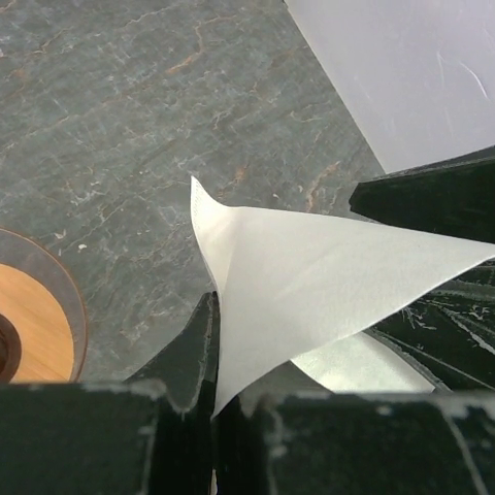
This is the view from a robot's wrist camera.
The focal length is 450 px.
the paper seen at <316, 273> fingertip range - 2 inches
